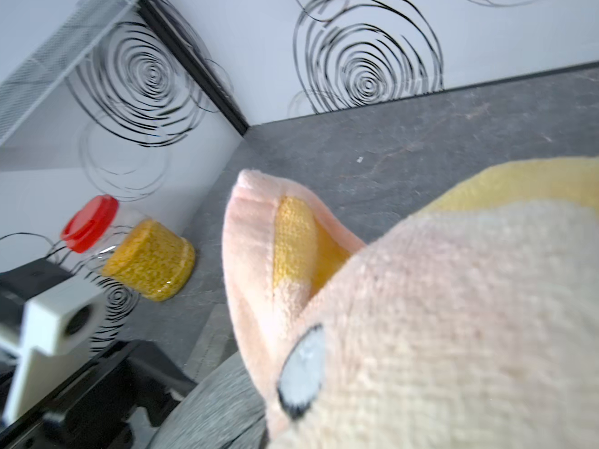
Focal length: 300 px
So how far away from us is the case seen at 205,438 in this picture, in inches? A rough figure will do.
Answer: Estimated at 6 inches.
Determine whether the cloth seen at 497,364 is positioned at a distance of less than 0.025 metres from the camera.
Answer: No.
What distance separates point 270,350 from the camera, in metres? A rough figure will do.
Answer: It's about 0.09 metres away.
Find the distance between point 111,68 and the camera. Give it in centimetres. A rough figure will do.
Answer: About 70 centimetres.
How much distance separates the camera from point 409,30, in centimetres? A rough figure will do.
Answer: That's 51 centimetres.
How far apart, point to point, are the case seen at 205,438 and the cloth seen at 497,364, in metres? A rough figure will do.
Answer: Best guess: 0.15 metres.
